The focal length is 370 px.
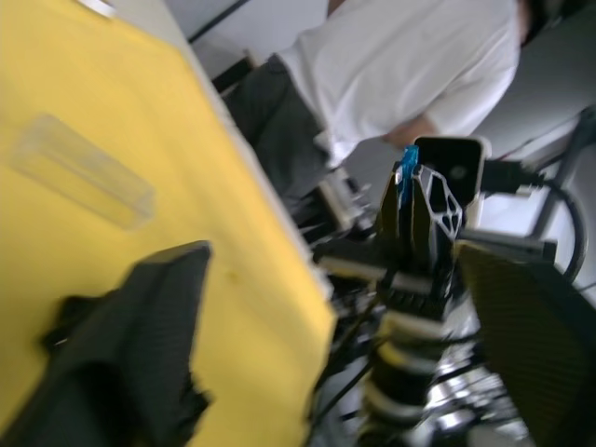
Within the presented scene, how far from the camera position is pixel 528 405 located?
6.9 cm

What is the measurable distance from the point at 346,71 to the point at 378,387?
31.24 inches

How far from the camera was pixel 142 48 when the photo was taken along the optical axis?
0.488m

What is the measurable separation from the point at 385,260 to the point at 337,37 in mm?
863

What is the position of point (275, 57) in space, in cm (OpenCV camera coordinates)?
(-5.4, -43.3, 94.8)

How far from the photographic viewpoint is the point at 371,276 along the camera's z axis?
19.7 cm

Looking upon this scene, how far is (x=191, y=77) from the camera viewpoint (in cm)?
69.0

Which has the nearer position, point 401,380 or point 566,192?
point 566,192

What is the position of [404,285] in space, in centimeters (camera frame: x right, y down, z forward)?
(5.6, 3.2, 18.9)

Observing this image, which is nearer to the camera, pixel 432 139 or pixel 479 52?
pixel 432 139

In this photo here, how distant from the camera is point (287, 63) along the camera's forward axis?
927mm

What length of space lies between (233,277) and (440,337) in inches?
8.01

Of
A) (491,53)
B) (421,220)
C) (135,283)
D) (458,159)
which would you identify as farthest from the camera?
(491,53)

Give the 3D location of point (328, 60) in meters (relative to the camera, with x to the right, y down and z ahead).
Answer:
(0.080, -0.405, 0.907)

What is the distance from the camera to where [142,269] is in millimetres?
74

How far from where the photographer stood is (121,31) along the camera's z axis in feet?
1.500

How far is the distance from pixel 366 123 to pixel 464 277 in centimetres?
87.8

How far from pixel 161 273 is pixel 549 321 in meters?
0.073

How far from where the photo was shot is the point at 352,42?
90.0cm

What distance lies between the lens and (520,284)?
0.074m

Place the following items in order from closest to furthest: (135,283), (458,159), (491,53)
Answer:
1. (135,283)
2. (458,159)
3. (491,53)

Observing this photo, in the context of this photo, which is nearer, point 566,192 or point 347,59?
point 566,192

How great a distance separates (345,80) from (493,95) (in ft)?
1.197
